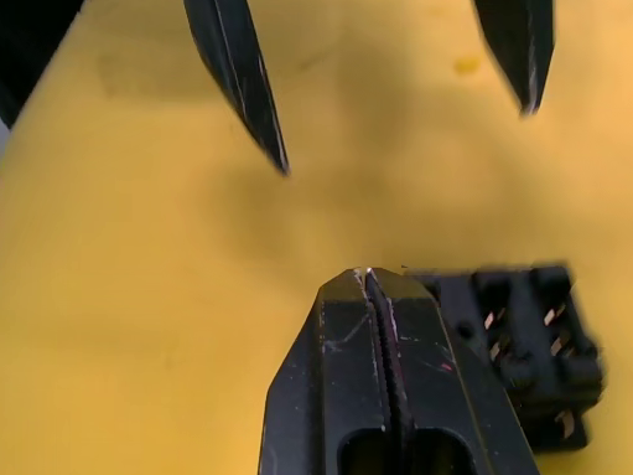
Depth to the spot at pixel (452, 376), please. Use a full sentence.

The distance between the lens and the spot at pixel (452, 376) is 6 cm.

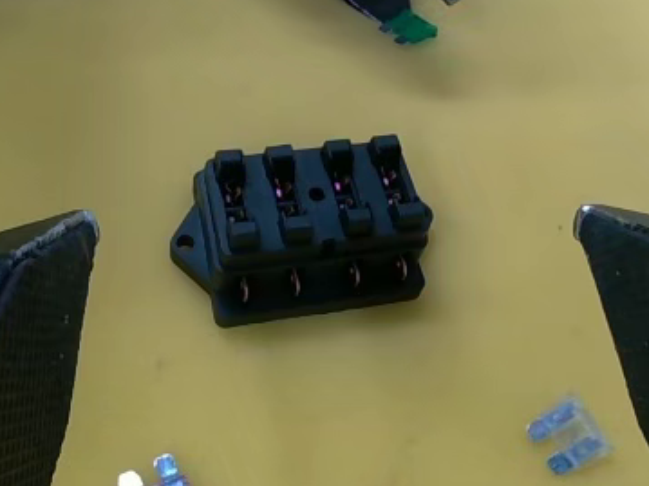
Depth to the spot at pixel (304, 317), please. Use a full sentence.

The distance between the lens and the spot at pixel (304, 317) is 22 cm.

